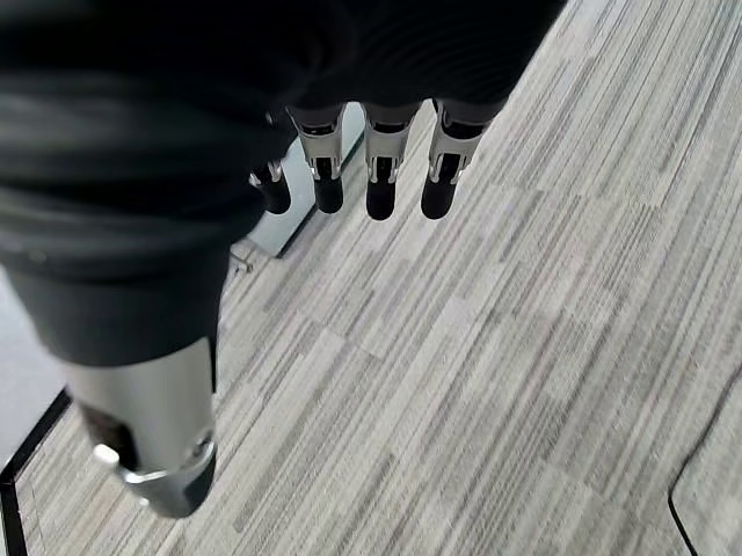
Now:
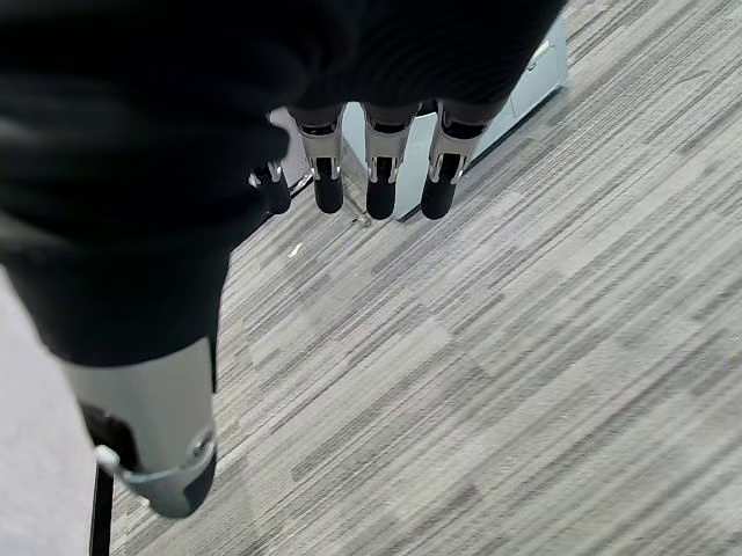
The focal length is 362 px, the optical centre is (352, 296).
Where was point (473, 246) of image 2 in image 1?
[340, 259]
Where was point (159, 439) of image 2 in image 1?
on the gripper
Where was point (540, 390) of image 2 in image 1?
[418, 355]
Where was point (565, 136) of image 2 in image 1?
hidden
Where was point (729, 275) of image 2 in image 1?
[513, 223]
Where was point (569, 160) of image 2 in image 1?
hidden
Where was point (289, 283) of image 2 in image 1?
hidden
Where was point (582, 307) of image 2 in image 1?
[429, 280]
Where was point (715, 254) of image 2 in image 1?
[501, 212]
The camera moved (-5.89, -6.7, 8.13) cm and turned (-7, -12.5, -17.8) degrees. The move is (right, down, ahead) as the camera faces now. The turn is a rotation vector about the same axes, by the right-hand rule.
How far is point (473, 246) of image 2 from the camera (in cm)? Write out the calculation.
Same point in image 1: (340, 259)
Lens distortion: small
Without the rotation = (340, 259) rotated by (7, 12.5, 17.8) degrees = (439, 223)
Shift in x = 439 - 473 = -34 px
Pixels from centre = 439 - 352 = 87 px
Depth = (focal length · move right - pixels from centre · move ahead) / shift = (362 · (-5.89) - 87 · 8.13) / (-34) = (-2132.18 - 707.31) / (-34) = -2839.49 / (-34) = 83.5 cm
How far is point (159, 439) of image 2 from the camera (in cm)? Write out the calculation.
Same point in image 1: it moves with the camera, so can't triangulate
Depth ≈ 7.0 cm
